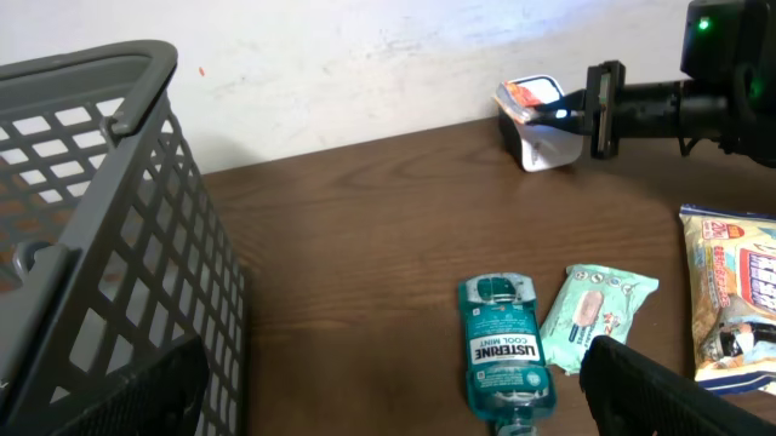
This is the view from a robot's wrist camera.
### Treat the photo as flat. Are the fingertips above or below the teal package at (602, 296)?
In the photo, the fingertips are below the teal package at (602, 296).

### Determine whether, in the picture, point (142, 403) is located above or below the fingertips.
In the picture, point (142, 403) is below the fingertips.

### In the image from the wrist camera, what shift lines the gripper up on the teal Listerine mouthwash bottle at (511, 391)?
Move 97 mm right and 192 mm down to align with the teal Listerine mouthwash bottle.

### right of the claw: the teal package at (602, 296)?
yep

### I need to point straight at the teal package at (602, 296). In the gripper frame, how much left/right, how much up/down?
In the gripper's frame, pointing the fingers straight at the teal package at (602, 296) calls for a shift of 200 mm right and 157 mm down.

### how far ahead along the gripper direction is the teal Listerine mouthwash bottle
Around 151 mm to go.

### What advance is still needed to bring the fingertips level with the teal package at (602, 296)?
Estimated 230 mm.

